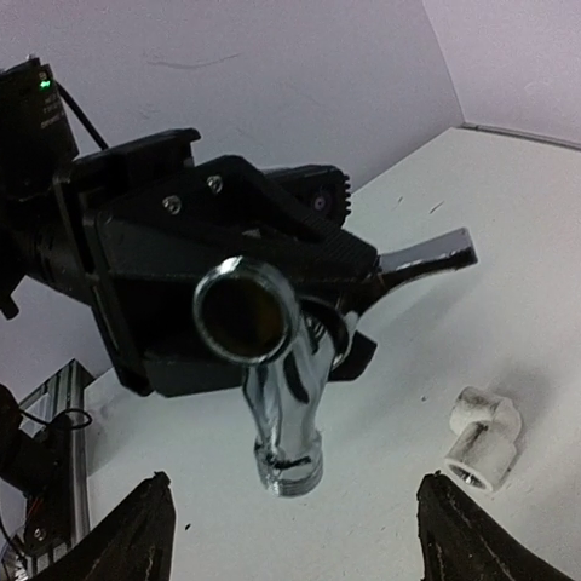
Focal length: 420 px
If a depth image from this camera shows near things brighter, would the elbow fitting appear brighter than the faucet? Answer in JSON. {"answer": "no"}
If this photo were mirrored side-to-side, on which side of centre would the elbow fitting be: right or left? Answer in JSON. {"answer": "left"}
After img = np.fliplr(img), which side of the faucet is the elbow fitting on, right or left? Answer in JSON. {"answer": "left"}
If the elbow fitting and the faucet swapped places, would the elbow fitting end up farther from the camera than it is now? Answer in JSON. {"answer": "no"}
